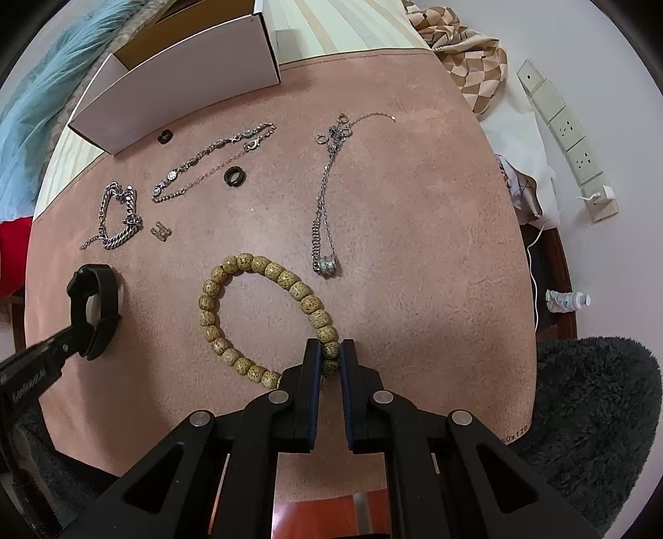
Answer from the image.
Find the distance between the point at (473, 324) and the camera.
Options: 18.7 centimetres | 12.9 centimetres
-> 12.9 centimetres
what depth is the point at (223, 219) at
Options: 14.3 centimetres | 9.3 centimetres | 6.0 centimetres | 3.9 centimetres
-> 14.3 centimetres
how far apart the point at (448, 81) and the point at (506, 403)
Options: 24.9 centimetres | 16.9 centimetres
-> 24.9 centimetres
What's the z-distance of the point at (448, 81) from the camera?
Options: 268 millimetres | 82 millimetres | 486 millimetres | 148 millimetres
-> 148 millimetres
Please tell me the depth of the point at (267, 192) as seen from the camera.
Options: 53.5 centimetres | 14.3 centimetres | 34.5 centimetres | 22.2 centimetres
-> 14.3 centimetres
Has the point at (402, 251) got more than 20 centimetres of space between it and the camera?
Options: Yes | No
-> No
